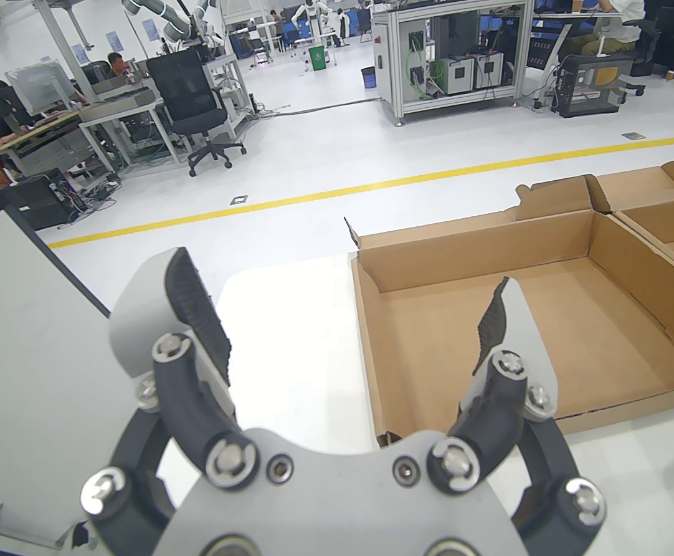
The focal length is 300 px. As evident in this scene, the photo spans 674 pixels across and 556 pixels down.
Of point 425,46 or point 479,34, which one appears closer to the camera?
point 425,46

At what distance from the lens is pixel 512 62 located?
8.775ft

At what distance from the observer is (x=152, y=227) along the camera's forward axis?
2.25 metres

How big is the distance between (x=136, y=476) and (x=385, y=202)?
1933 mm

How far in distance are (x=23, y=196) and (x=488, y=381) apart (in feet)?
12.65

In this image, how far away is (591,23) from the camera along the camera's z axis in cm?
234.8

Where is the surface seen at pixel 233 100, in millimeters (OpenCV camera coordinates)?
(-1306, -2243, 3609)

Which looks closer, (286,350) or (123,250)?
(286,350)

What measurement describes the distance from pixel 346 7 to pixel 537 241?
682.0 cm

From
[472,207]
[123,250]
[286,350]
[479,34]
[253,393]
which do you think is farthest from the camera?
[479,34]

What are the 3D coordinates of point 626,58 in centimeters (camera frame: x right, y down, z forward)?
(239.7, -180.9, 209.5)

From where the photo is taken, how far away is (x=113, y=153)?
11.394 ft

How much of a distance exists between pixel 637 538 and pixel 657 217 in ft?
1.21

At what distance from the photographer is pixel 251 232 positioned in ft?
6.35

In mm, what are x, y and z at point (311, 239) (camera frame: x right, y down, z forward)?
(-153, -232, 1772)

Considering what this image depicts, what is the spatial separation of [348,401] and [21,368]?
46.5 centimetres

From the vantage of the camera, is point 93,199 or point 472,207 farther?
point 93,199

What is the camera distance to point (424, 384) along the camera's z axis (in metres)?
0.30

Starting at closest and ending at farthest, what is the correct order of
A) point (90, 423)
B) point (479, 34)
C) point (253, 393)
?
point (253, 393)
point (90, 423)
point (479, 34)

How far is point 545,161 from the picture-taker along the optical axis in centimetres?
191.1

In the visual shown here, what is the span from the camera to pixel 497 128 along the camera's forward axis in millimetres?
2413

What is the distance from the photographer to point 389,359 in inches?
11.79

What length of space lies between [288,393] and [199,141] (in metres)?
3.62
